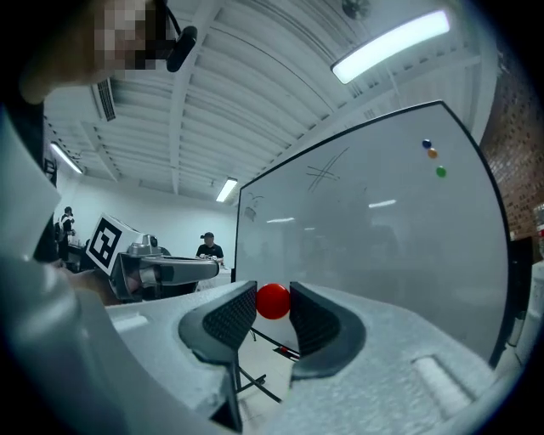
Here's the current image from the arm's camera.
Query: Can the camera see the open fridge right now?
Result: No
Query: Please tell me the depth of the small red round magnet at pixel (274, 301) as seen from the camera. Write 'can't see it' for anything that's not in the picture.
Result: 9.9 cm
Query: Give the depth of point (378, 176) relative to the camera.
Result: 32.6 cm
